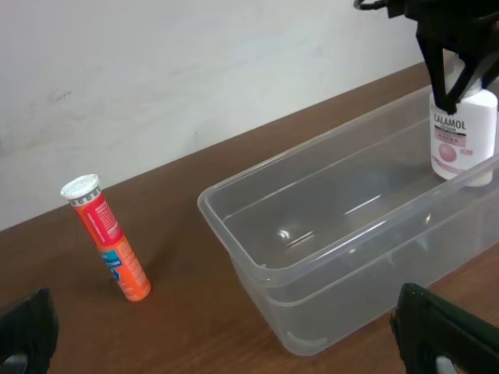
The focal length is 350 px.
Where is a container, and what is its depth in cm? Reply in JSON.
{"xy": [341, 223], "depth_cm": 36.8}
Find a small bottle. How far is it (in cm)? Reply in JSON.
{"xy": [463, 130], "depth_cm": 33.5}
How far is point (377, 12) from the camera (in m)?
0.647
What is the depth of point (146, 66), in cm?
55.5
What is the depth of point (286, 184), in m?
0.323
